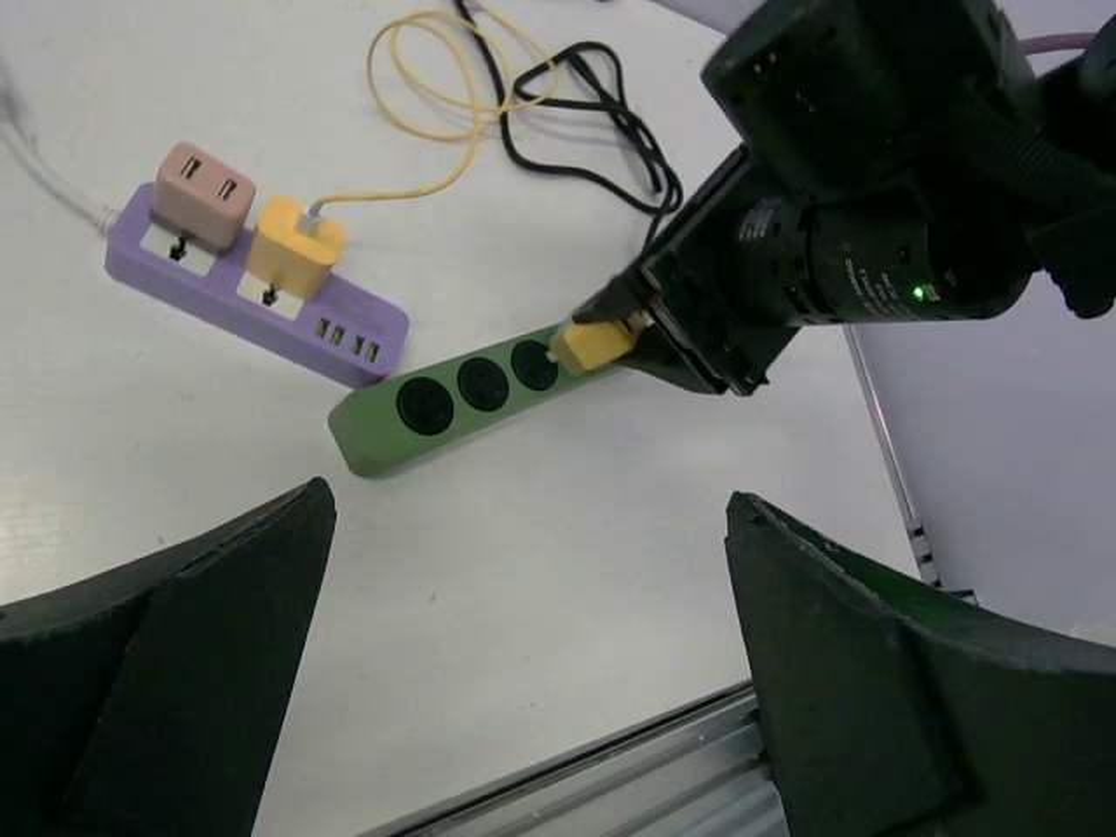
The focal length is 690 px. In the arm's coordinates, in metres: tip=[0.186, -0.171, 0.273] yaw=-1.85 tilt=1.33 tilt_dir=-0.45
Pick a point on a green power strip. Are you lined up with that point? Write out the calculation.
Green power strip: at (412, 414)
Where the gripper would land if lowered vertically: (248, 617)
Offset right in the image ~ 0.065 m
Offset up in the image ~ 0.119 m
Image right, in the arm's axes = (cos(yaw), sin(yaw)) = (cos(-1.85), sin(-1.85)) = (-0.276, -0.961)
Image up, in the arm's axes = (-sin(yaw), cos(yaw)) = (0.961, -0.276)
Move = offset right * image right + offset up * image up = 0.065 * (-0.276, -0.961) + 0.119 * (0.961, -0.276) = (0.096, -0.095) m
New position = tip + move = (0.186, -0.171) + (0.096, -0.095) = (0.282, -0.266) m
Length of the move = sqrt(0.096**2 + (-0.095)**2) = 0.135 m
Lined up (within 0.02 m)? 0.135 >= 0.02, so no
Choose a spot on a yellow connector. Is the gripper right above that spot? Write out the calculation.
Yellow connector: at (292, 260)
Where the gripper would land if lowered vertically: (248, 617)
Offset right in the image ~ -0.023 m (measured parallel to the ground, though from here the point appears right of the landing spot)
Offset up in the image ~ 0.173 m
Image right, in the arm's axes = (cos(yaw), sin(yaw)) = (cos(-1.85), sin(-1.85)) = (-0.276, -0.961)
Image up, in the arm's axes = (-sin(yaw), cos(yaw)) = (0.961, -0.276)
Move = offset right * image right + offset up * image up = -0.023 * (-0.276, -0.961) + 0.173 * (0.961, -0.276) = (0.173, -0.026) m
New position = tip + move = (0.186, -0.171) + (0.173, -0.026) = (0.359, -0.197) m
Length of the move = sqrt(0.173**2 + (-0.026)**2) = 0.175 m
Lined up (within 0.02 m)? 0.175 >= 0.02, so no
